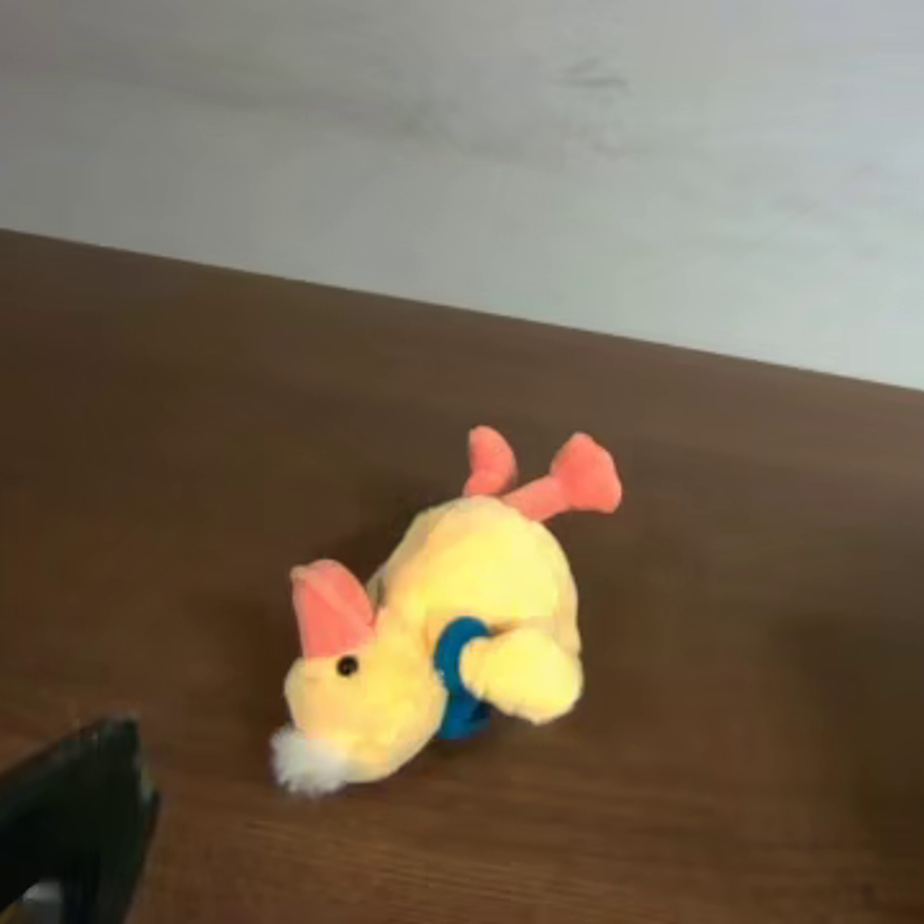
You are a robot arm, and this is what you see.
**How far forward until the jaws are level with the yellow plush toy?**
About 143 mm

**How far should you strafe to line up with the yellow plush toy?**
Left by 38 mm

